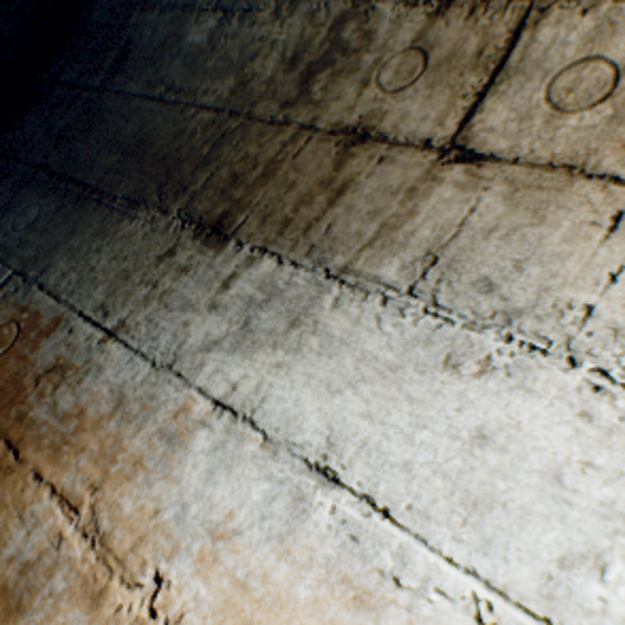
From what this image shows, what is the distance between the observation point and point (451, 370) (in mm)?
1135

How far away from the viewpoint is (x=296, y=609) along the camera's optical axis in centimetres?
98

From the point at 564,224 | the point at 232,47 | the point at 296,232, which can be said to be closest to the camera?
the point at 564,224

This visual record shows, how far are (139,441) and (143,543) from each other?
211 mm

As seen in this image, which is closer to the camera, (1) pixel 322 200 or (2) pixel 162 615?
(2) pixel 162 615

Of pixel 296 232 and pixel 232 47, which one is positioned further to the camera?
pixel 232 47

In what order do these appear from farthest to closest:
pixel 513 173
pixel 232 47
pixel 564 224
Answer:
pixel 232 47 > pixel 513 173 > pixel 564 224

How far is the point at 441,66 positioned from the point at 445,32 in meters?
0.08

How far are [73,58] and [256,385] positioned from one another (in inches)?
69.7

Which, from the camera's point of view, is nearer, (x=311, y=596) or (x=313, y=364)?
(x=311, y=596)

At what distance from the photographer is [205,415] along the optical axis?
125cm

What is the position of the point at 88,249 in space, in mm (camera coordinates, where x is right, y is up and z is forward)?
(-598, 165, 1724)

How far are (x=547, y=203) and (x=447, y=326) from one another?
0.28m

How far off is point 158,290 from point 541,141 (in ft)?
2.66

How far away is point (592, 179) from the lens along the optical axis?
49.1 inches

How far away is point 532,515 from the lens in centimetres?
96

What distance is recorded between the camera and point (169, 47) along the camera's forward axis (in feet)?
6.93

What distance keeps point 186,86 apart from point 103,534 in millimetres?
1330

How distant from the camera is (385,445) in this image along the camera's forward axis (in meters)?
1.09

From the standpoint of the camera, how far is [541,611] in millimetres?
889

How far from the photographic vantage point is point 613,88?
1308mm

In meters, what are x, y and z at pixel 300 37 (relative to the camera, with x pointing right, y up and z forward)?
(-0.05, 0.70, 1.79)

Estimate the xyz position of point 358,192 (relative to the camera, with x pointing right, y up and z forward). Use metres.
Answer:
(0.08, 0.24, 1.45)
